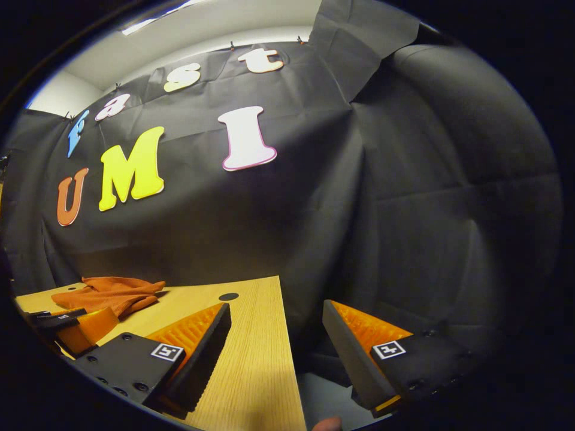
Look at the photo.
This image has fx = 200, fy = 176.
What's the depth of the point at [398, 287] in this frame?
0.460 m
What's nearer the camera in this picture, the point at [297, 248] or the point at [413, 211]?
the point at [413, 211]
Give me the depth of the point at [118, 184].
0.509 m
